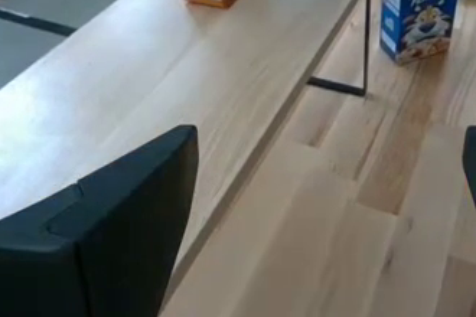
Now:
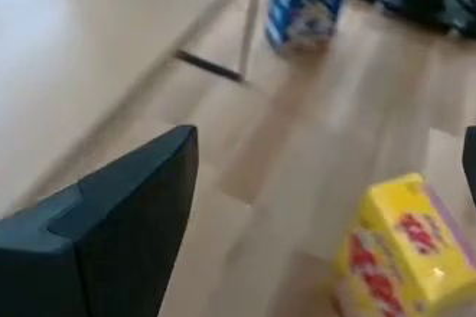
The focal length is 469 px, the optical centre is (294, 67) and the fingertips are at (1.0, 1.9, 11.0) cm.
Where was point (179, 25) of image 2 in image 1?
[306, 53]
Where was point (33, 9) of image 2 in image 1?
[178, 59]
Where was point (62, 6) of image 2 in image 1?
[200, 53]
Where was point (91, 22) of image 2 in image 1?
[227, 62]
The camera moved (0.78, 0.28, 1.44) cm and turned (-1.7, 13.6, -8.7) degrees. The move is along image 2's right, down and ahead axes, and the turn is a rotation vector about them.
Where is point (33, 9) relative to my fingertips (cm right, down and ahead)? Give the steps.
Same point in image 1: (178, 59)
Lens distortion: small, but there's too little parallax to triangulate reliably
Depth by eye ≈ 29.5 cm
Right of the camera = (x − centre x) × depth / focal length = (33 − 294) × 29.5 / 469 = -16.4 cm
Down from the camera = (y − centre y) × depth / focal length = (9 − 67) × 29.5 / 469 = -3.6 cm
From the fingertips = (right, down, depth) − fingertips = (-16.4, -3.6, 29.5) − (1.0, 1.9, 11.0) = (-17.4, -5.5, 18.5) cm
Between the fingers? no
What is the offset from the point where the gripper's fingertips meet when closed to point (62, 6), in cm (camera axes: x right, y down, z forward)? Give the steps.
Same point in image 1: (200, 53)
Lens distortion: small, but there's too little parallax to triangulate reliably
Depth by eye ≈ 30.4 cm
Right of the camera = (x − centre x) × depth / focal length = (62 − 294) × 30.4 / 469 = -15.0 cm
Down from the camera = (y − centre y) × depth / focal length = (6 − 67) × 30.4 / 469 = -4.0 cm
From the fingertips = (right, down, depth) − fingertips = (-15.0, -4.0, 30.4) − (1.0, 1.9, 11.0) = (-16.0, -5.9, 19.4) cm
Between the fingers? no
